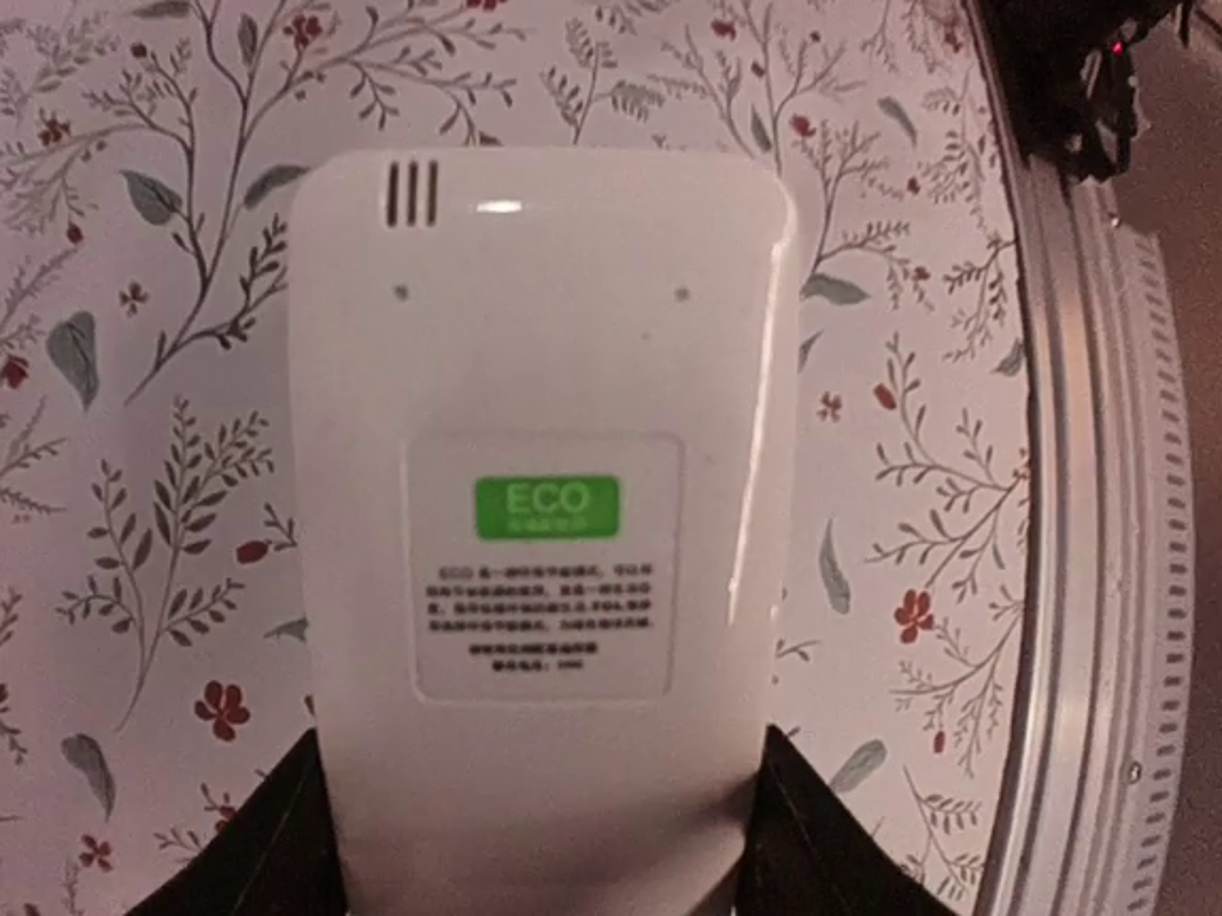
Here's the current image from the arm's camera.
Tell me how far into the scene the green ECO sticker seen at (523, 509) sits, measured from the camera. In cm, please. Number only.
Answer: 7.3
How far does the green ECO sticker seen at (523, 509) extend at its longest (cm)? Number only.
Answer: 1.5
